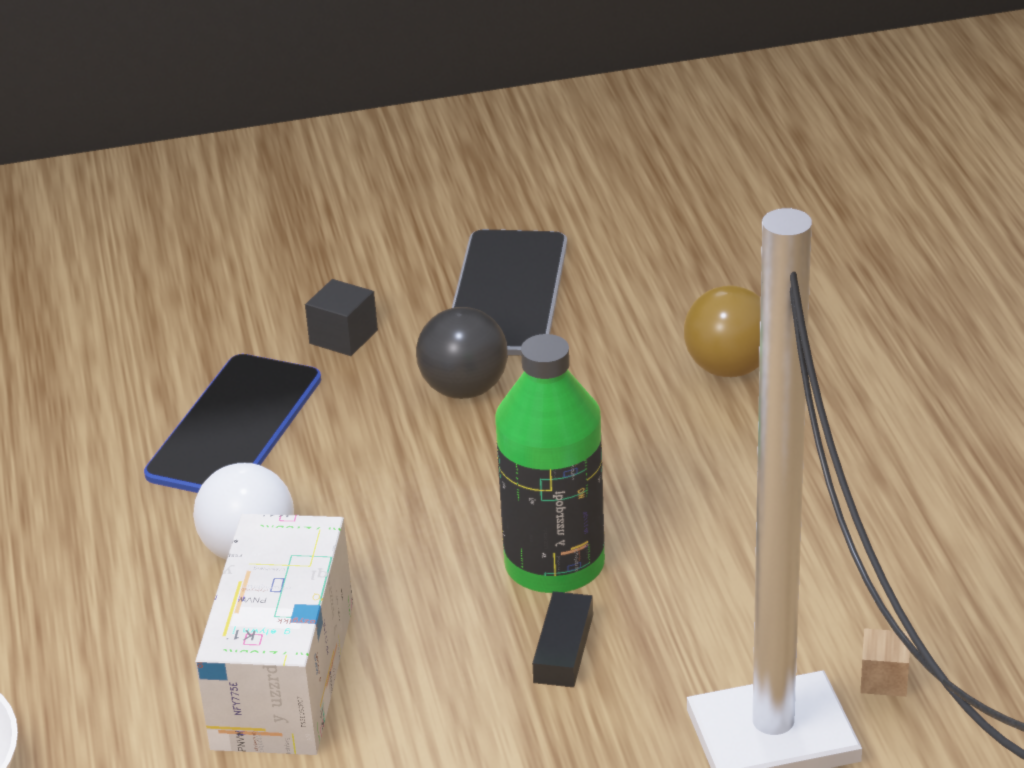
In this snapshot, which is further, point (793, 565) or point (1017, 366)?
point (1017, 366)

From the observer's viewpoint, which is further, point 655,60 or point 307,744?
point 655,60

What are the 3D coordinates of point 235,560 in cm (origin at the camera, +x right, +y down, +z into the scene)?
(-17.3, 11.0, 151.2)

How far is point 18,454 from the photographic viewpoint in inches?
68.24

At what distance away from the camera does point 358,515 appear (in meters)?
1.66

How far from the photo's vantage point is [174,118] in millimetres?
2070

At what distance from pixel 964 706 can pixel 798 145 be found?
3.262 feet

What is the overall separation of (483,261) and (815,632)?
18.93 inches

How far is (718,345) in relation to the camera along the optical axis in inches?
68.05

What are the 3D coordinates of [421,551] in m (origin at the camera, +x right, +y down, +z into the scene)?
(-0.061, 0.113, 1.627)

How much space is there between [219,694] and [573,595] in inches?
9.64

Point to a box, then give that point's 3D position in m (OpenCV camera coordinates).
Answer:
(276,634), at (-0.142, 0.151, 1.455)

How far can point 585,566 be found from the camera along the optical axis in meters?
1.58

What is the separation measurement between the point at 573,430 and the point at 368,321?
344mm

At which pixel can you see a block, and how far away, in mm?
[341, 317], 1792 mm

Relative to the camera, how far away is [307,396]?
176.6 centimetres

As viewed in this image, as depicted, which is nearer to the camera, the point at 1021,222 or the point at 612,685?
the point at 612,685

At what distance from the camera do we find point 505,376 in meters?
1.78

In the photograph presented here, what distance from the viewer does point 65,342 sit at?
1843 millimetres
